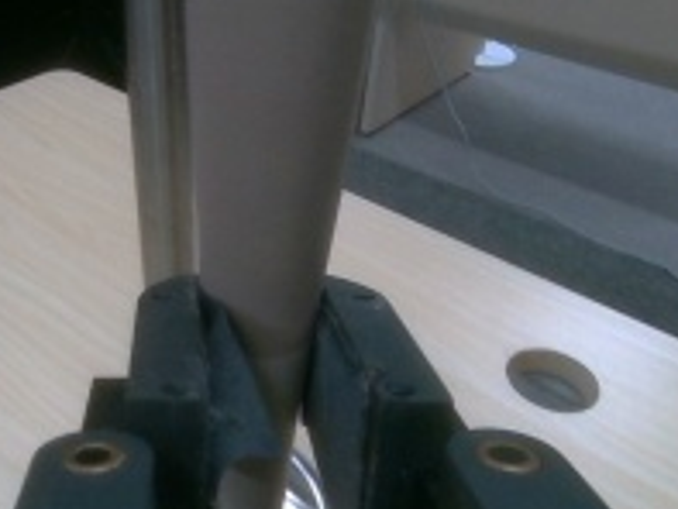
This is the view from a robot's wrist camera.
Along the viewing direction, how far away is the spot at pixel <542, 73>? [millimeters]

2771

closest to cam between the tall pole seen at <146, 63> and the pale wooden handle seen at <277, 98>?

pale wooden handle

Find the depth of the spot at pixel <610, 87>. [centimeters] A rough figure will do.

273

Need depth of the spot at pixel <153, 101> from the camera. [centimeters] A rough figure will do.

20

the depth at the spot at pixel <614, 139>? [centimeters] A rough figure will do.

244

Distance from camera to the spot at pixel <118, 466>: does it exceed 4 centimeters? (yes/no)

Yes

